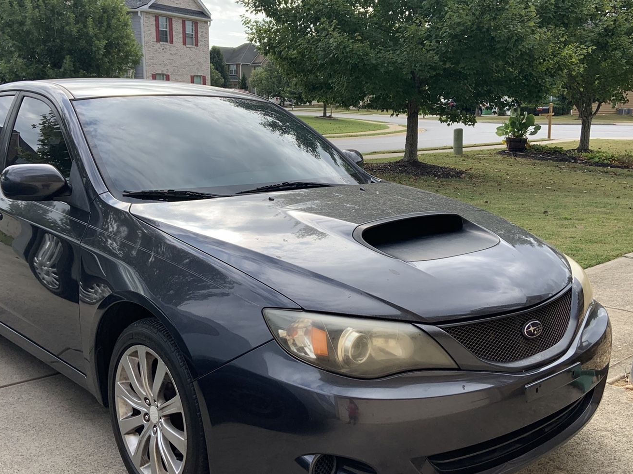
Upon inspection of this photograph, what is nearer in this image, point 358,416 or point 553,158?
point 358,416

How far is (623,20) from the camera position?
17144mm

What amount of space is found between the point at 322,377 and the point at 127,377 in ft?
3.45

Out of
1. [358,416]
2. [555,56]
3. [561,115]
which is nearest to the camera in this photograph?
[358,416]

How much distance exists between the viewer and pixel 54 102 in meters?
3.84

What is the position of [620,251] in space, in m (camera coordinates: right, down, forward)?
(3.12, 0.15, 7.54)

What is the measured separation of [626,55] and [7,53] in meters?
19.0

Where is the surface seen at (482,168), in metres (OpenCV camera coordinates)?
(4.26, -1.78, 18.91)

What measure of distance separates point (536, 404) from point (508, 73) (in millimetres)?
12965

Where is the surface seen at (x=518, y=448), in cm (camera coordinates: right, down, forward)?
(73, 77, 266)

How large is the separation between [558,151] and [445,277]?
21.7 meters

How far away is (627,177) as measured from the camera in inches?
684

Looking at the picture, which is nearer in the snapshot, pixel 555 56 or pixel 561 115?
pixel 555 56

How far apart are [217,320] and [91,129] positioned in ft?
5.04

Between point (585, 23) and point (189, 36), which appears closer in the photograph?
point (585, 23)

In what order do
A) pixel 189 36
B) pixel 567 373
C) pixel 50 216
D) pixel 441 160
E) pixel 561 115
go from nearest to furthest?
pixel 567 373 < pixel 50 216 < pixel 441 160 < pixel 189 36 < pixel 561 115

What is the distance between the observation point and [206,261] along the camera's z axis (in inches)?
106

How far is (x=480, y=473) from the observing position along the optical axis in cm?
252

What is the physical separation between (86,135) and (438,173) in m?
13.6

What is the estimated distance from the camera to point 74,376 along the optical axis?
134 inches

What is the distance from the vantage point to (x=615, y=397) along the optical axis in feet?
13.0

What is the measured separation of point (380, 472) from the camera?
2331 millimetres

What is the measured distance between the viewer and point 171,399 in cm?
278
